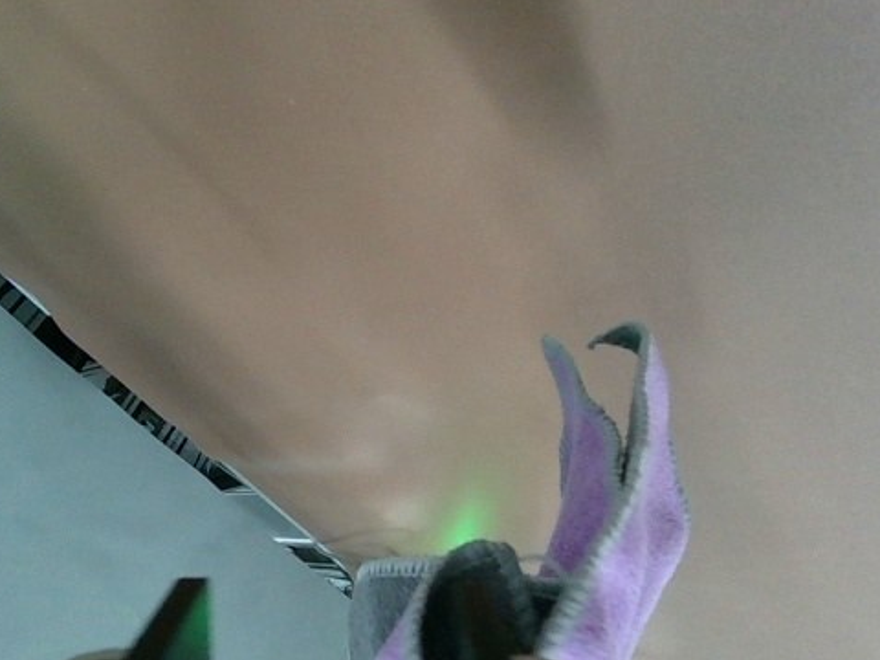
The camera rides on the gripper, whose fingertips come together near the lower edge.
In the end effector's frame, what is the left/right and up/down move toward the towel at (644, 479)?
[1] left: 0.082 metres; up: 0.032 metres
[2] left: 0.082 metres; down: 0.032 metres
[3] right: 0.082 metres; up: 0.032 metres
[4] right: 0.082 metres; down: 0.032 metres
[3]
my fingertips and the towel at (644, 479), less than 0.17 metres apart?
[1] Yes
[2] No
[1]
